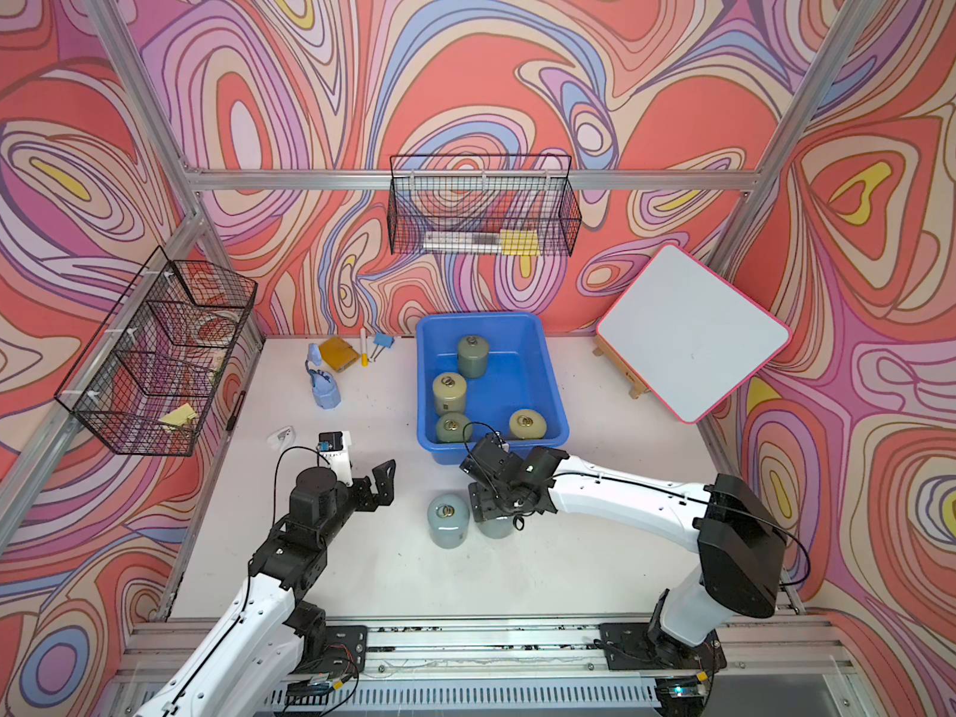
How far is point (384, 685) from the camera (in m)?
0.720
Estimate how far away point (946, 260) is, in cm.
58.3
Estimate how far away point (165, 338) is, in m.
0.816
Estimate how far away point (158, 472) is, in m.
0.853
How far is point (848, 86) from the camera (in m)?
0.733
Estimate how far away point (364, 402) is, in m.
1.088
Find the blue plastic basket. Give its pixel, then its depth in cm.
(519, 401), 106.9 cm
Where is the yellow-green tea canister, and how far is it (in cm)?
(523, 424), 93.0 cm
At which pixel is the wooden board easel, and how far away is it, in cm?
(637, 388), 105.9 cm
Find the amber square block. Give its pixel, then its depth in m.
(339, 354), 1.168 m
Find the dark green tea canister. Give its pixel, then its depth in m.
(474, 350), 1.086 m
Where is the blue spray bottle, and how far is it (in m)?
(324, 391), 1.023 m
